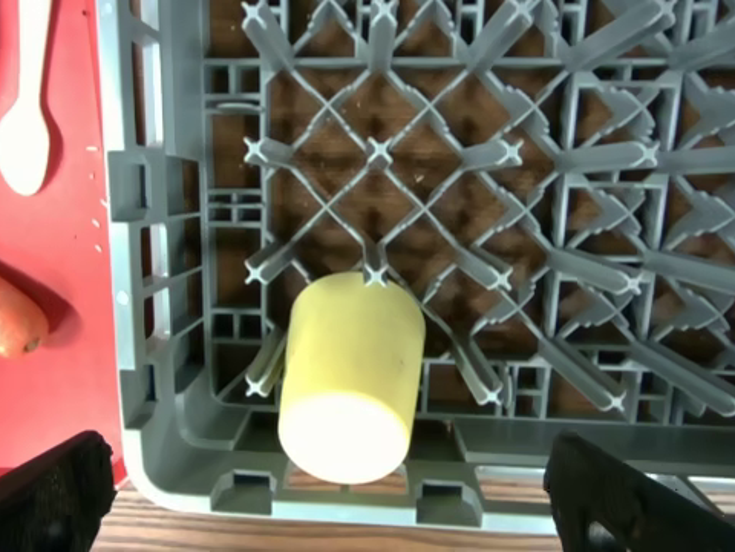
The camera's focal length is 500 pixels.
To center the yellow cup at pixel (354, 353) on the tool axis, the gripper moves 1.1 cm to the right and 4.8 cm down.
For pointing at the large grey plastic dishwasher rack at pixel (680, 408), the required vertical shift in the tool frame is down.
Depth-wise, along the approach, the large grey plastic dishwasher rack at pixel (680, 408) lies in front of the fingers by 16.4 cm.
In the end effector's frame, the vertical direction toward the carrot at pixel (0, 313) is down.
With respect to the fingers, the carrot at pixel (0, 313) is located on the left.
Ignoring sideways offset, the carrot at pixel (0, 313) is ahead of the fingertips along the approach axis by 18.7 cm.
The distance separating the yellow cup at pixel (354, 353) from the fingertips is 12.0 cm.
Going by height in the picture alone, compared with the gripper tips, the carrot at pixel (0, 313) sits higher.
